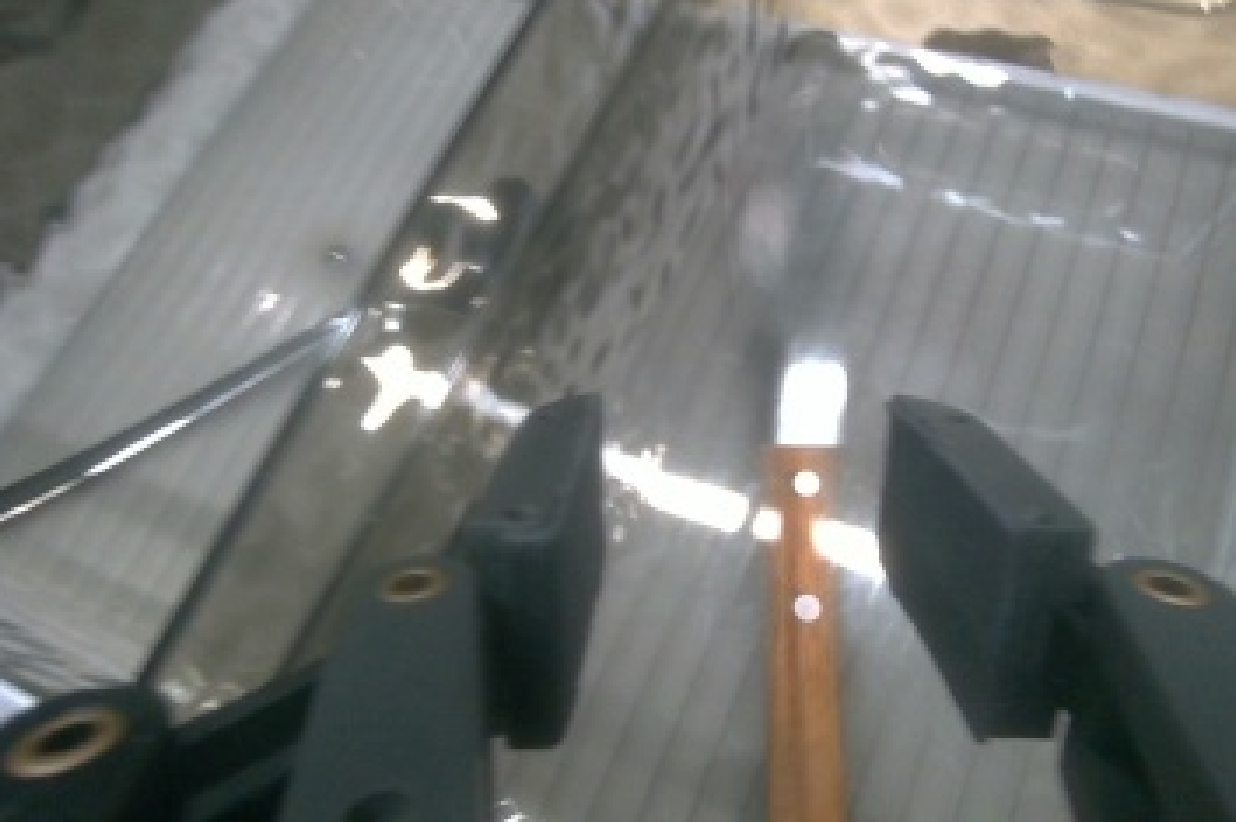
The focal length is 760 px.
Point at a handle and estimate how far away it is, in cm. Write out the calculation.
Position in the image: (807, 746)
Endpoints: (772, 634), (835, 634)
Span in pixels = 835 - 772 = 63 px
True span ≈ 1.4 cm
Distance = focal length · true span / span in pixels = 760 · 1.4 / 63 = 16.9 cm
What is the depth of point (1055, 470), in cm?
18.4
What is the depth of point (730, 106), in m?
0.215
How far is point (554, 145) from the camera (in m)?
0.157
